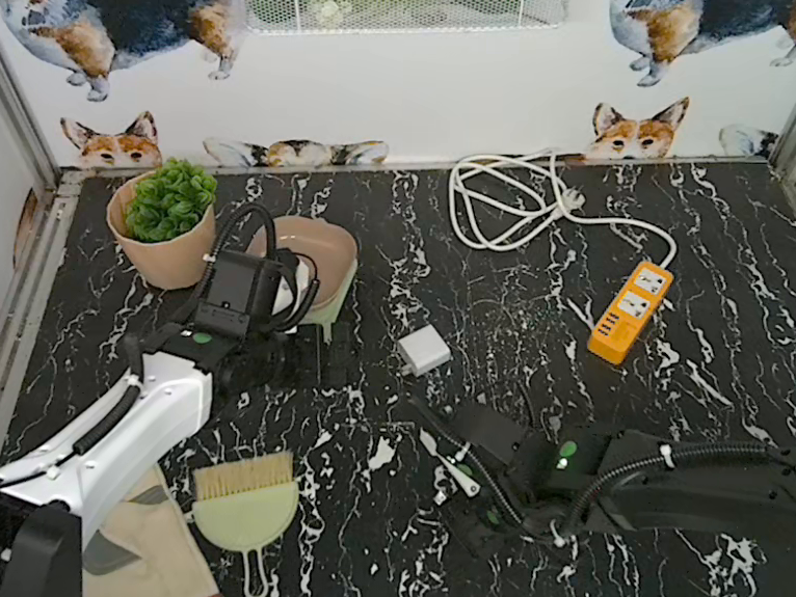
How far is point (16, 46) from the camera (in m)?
1.090
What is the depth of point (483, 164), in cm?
123.7
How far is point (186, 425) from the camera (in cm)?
60.2
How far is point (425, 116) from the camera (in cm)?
122.7
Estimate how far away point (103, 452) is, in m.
0.509
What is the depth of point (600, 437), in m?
0.635
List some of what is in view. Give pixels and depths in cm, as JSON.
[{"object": "terracotta pot with plant", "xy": [163, 219], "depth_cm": 102.1}]
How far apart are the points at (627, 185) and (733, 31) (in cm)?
26.9
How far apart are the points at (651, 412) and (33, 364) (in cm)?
79.8
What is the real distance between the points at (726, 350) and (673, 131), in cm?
39.4
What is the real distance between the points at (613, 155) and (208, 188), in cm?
66.6
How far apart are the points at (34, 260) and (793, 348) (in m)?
1.087
